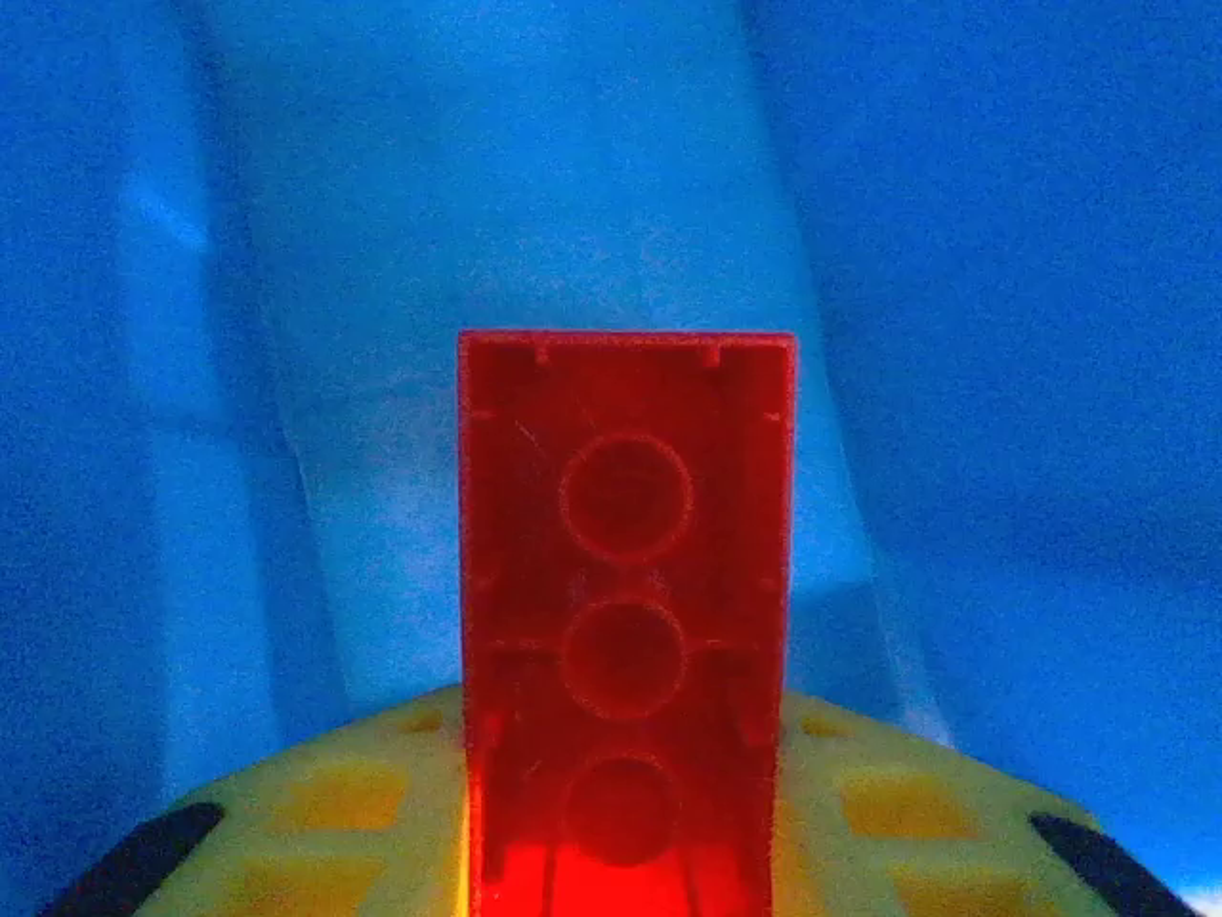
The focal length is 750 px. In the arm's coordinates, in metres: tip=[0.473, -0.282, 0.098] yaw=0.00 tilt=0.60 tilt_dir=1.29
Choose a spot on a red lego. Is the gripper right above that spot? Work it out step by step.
Red lego: pixel (625, 575)
Going straight down, the gripper lands at: (620, 730)
Error right in the image ~ -0.003 m
Error up in the image ~ 0.020 m
Image right, in the arm's axes = (cos(yaw), sin(yaw)) = (cos(0.00), sin(0.00)) = (1.000, 0.000)
Image up, in the arm's axes = (-sin(yaw), cos(yaw)) = (0.000, 1.000)
Move = error right * image right + error up * image up = -0.003 * (1.000, 0.000) + 0.020 * (0.000, 1.000) = (-0.003, 0.020) m
New position = tip + move = (0.473, -0.282) + (-0.003, 0.020) = (0.470, -0.262) m
Length of the move = sqrt((-0.003)**2 + 0.020**2) = 0.02022 m
Lined up (within 0.02 m)? 0.02022 >= 0.02, so no
